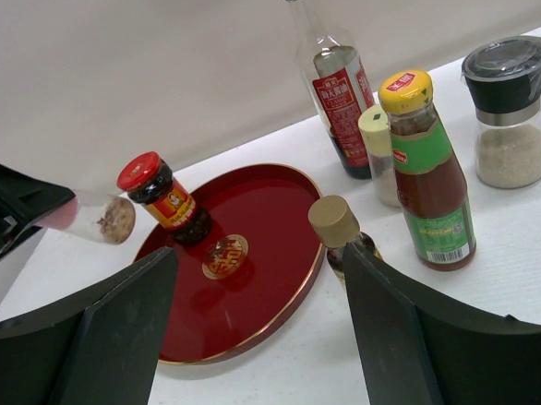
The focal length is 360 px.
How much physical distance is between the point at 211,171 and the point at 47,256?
40.0 cm

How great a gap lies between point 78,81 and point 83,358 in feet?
2.209

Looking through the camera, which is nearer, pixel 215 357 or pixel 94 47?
pixel 215 357

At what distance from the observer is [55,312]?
81 millimetres

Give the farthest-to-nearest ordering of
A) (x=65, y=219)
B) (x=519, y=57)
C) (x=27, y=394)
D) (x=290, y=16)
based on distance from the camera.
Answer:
(x=290, y=16)
(x=65, y=219)
(x=519, y=57)
(x=27, y=394)

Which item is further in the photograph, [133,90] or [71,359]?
[133,90]

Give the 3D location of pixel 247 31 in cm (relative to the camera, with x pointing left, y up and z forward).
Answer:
(3.5, 26.2, 55.7)

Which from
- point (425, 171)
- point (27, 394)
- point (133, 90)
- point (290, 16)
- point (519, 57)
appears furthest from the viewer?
point (133, 90)

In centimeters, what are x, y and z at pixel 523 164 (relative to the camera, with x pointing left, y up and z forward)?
(-23.7, 3.5, 33.6)

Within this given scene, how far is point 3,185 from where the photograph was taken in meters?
0.328

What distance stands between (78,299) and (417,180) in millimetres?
235

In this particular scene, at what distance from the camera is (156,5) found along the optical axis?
0.534 metres

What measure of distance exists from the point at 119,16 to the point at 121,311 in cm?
57.9

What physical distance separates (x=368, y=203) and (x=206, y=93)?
0.363 metres

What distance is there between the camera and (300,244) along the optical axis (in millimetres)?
435

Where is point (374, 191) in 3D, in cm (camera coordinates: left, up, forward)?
(-12.7, 1.3, 44.3)

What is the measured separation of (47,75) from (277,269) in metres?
0.533

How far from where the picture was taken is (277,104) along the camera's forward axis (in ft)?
2.141

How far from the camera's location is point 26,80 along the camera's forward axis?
63.3 centimetres

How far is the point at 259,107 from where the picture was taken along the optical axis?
658 mm

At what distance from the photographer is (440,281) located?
0.331 m

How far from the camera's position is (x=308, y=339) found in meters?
0.352

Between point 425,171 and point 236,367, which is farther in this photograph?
point 236,367
